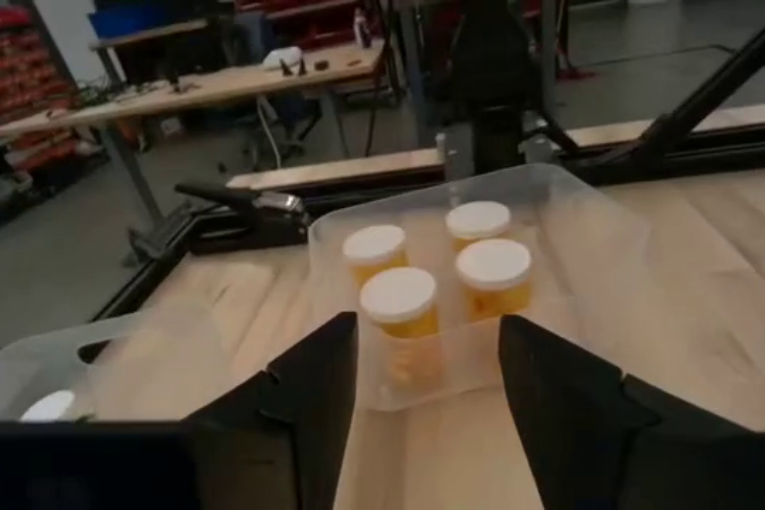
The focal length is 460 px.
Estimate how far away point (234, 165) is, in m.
3.187
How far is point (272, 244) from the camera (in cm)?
50.4
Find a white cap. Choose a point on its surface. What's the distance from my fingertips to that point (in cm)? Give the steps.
Where the fingertips would meet: at (438, 339), depth ≈ 11.0 cm
White cap: at (400, 291), depth ≈ 27.2 cm
Forward = object depth − fingertip depth = 27.2 − 11.0 = 16.2 cm
Right of the fingertips ≈ -0.7 cm
Down from the fingertips ≈ 0.0 cm
Distance = √(forward² + right² + down²) = √(16.2² + (-0.7)² + 0.0²) = 16.2 cm
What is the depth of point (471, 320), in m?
0.286
